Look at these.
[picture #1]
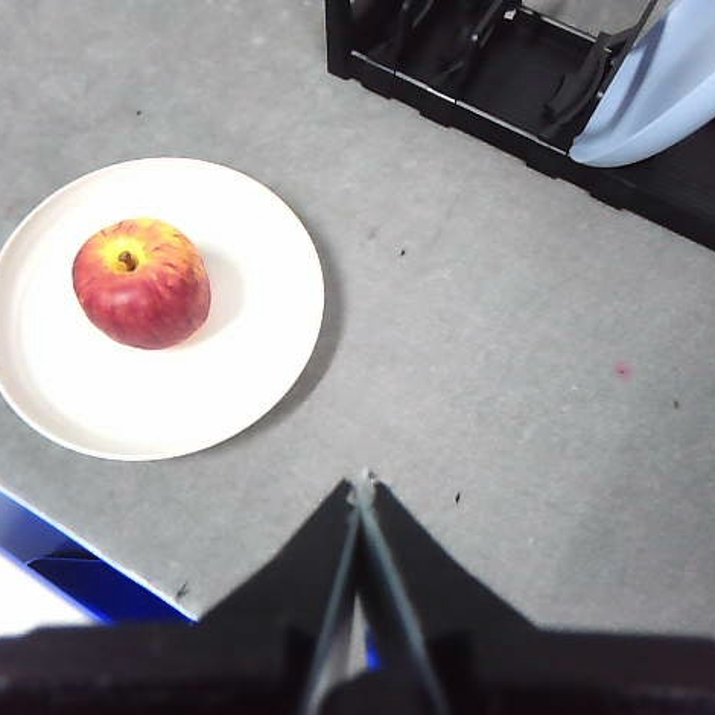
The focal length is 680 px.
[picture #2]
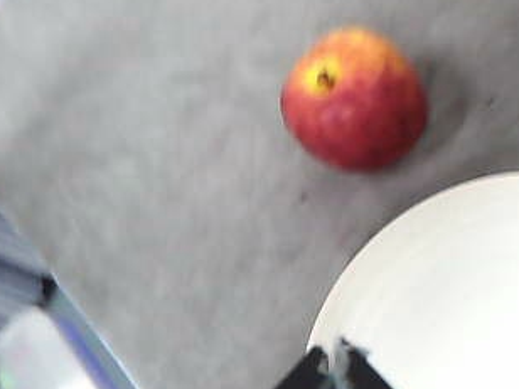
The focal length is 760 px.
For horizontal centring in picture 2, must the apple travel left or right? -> Left
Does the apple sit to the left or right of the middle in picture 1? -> Left
